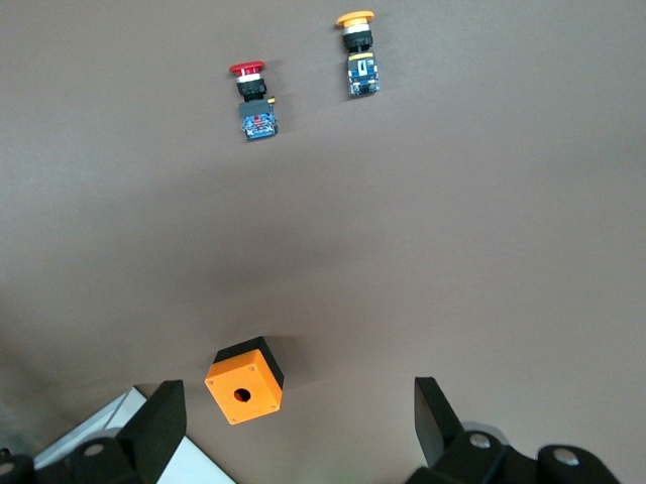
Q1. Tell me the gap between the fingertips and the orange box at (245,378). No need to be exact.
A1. 0.35 m

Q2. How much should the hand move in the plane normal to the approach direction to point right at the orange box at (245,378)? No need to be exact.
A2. 0.09 m to the left, 0.15 m down

